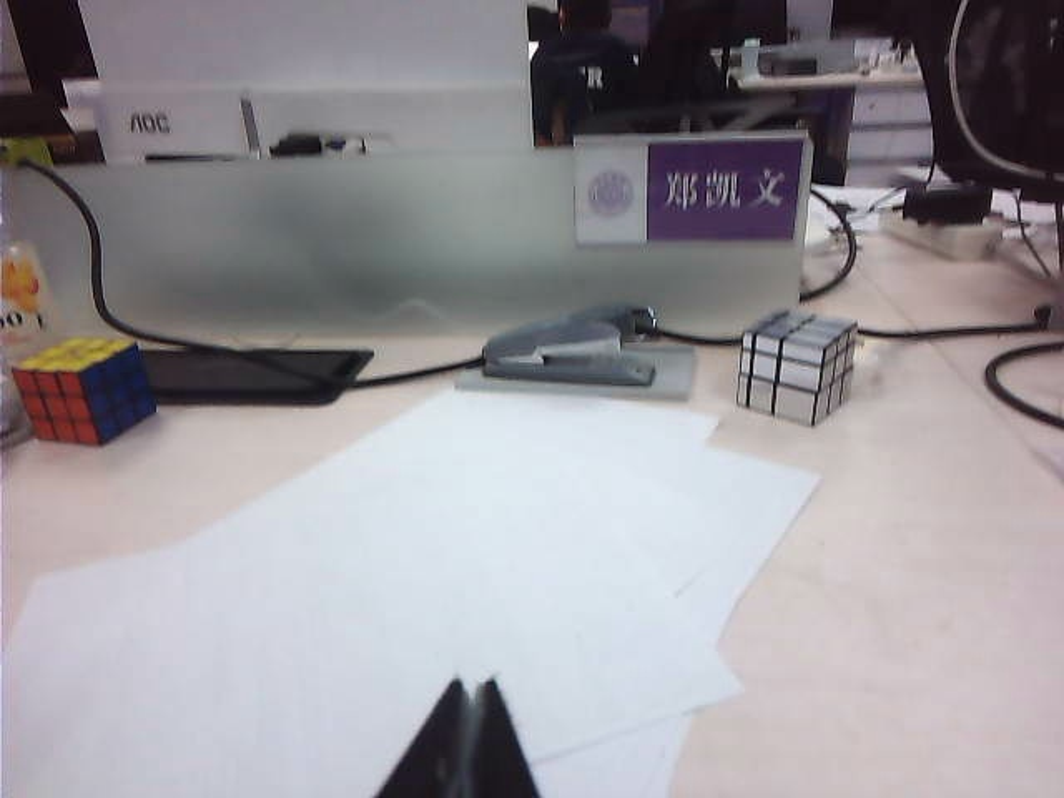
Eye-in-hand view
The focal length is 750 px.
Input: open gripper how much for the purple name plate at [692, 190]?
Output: 81mm
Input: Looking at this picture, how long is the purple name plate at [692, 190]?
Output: 183mm
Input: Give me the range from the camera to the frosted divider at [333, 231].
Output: 674mm
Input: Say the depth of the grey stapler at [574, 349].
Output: 573mm
